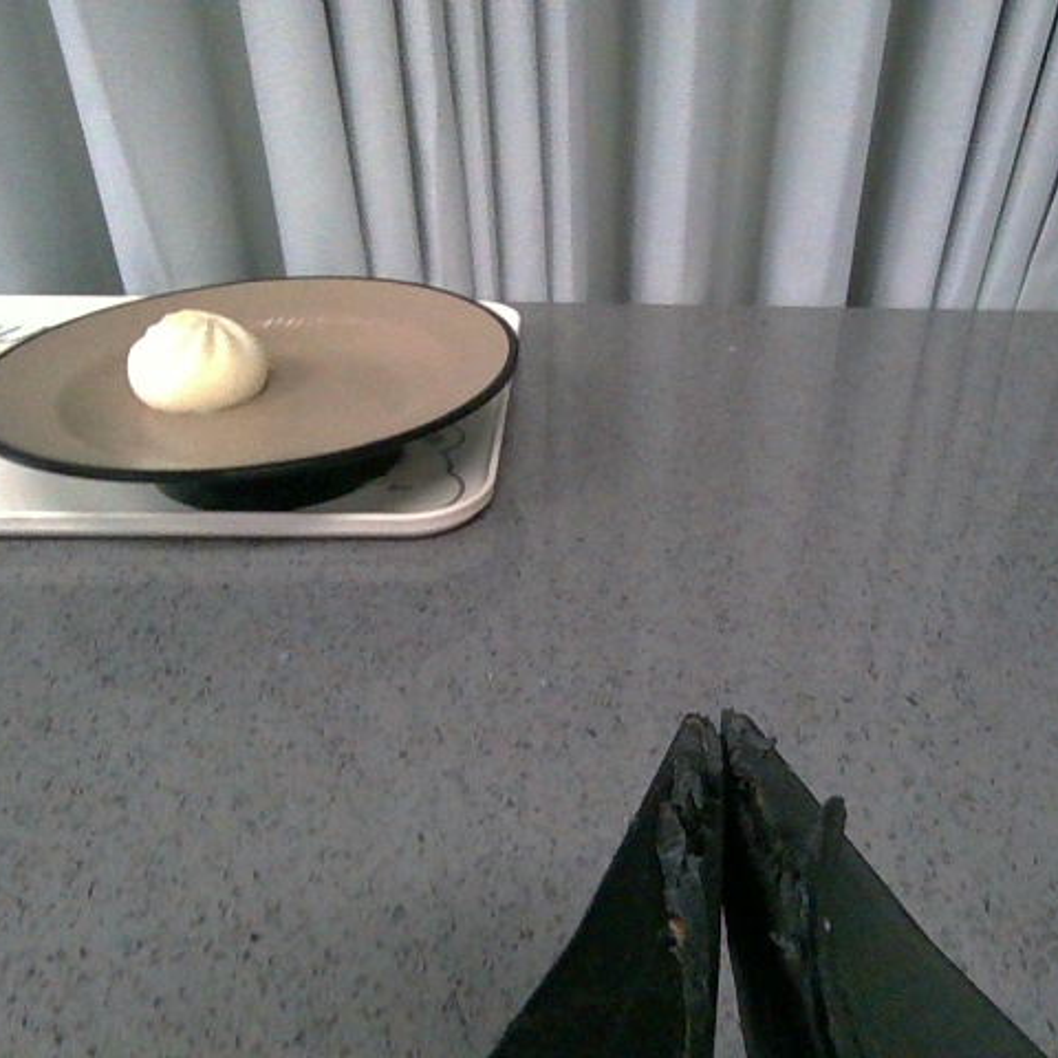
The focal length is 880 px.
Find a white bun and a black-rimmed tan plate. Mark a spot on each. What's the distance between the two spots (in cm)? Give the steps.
White bun: at (199, 360), depth: about 38.8 cm
Black-rimmed tan plate: at (358, 364), depth: about 45.3 cm
Gap in the image plane: about 5.2 cm
Depth gap = 45.3 - 38.8 = 6.5 cm
Total distance = sqrt(gap in the image plane^2 + depth gap^2) = sqrt(5.2^2 + 6.5^2) = 8.3 cm
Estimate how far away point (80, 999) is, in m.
0.196
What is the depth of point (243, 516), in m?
0.350
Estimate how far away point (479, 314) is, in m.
0.453
